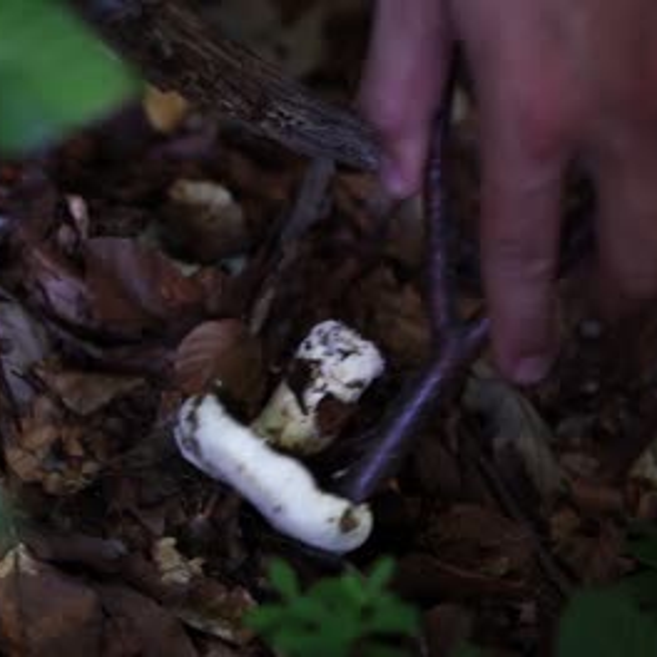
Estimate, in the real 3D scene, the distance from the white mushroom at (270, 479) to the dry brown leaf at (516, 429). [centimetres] about 12.6 cm
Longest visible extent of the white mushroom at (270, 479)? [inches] about 2.1 in
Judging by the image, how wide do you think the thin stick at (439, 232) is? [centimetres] about 0.6 cm
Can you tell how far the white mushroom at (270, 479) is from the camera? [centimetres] about 46.5 cm
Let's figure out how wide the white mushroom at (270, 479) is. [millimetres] about 14 mm
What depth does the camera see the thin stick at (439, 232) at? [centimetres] about 48.8 cm
